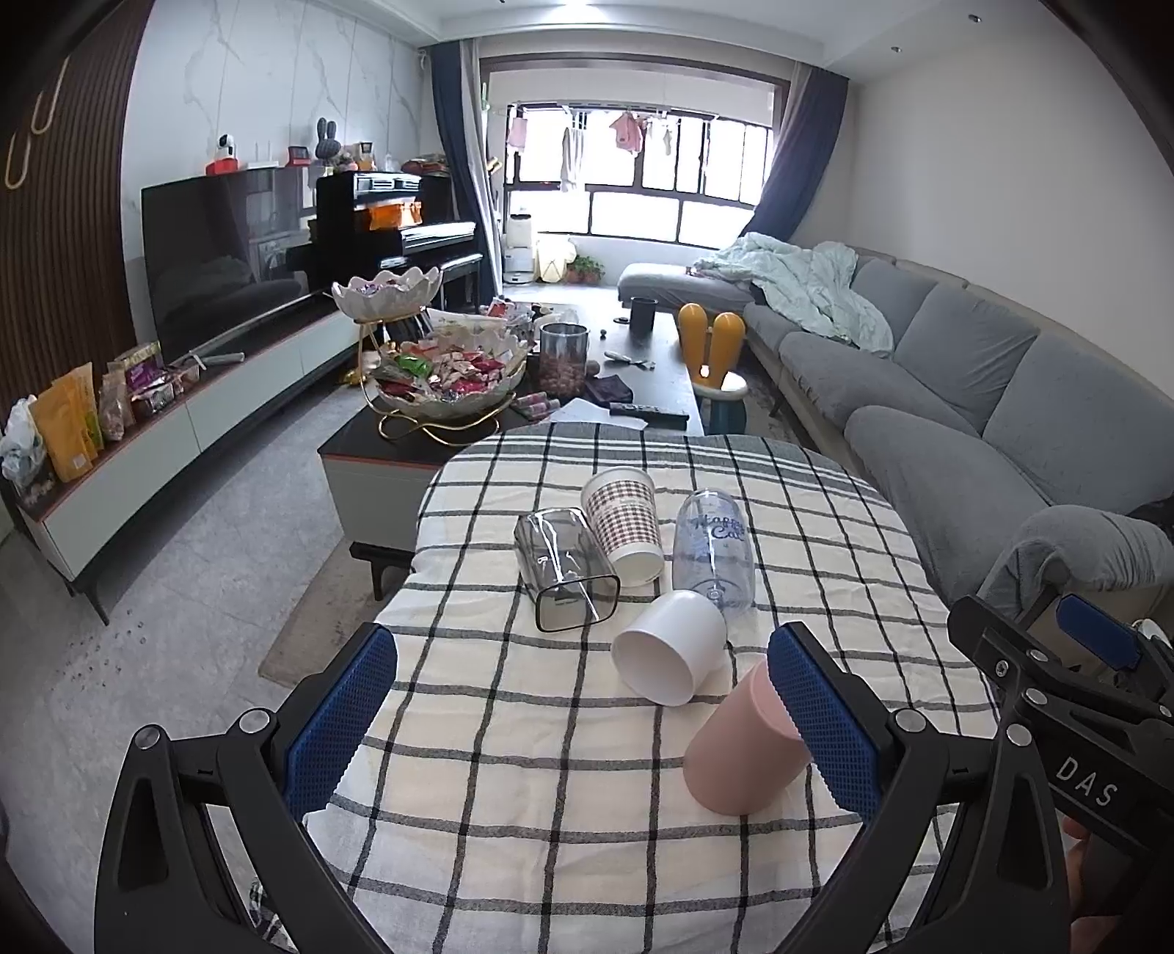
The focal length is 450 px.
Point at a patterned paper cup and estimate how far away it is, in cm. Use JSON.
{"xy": [617, 498], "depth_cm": 40.5}
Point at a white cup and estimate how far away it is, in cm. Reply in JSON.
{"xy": [674, 643], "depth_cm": 27.4}
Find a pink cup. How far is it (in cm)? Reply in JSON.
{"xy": [748, 753], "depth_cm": 19.8}
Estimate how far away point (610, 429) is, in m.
0.635
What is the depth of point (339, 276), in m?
2.025
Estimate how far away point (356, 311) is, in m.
0.619
